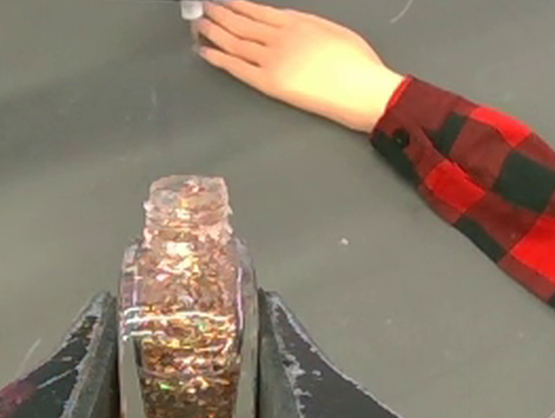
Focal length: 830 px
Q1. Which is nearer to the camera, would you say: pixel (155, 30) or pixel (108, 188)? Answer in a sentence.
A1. That's pixel (108, 188).

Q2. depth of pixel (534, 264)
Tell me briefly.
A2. About 53.8 centimetres.

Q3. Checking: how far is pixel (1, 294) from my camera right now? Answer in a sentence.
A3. That's 51.7 centimetres.

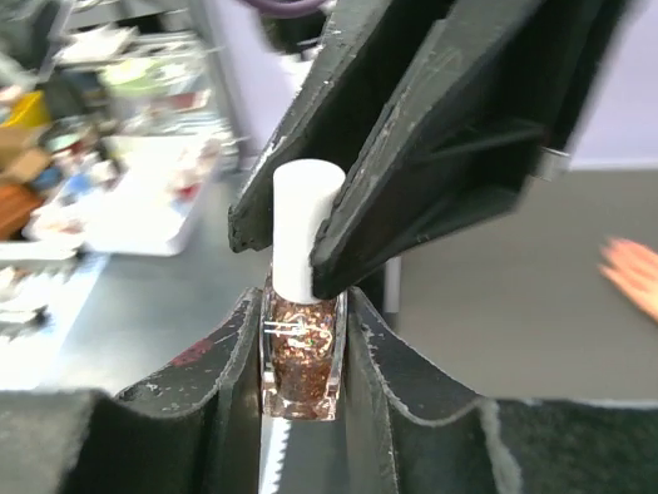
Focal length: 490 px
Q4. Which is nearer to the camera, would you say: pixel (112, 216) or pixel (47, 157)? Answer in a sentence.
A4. That's pixel (112, 216).

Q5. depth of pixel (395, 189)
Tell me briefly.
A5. About 11.1 centimetres.

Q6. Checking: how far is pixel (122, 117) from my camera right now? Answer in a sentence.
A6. That's 95.3 centimetres.

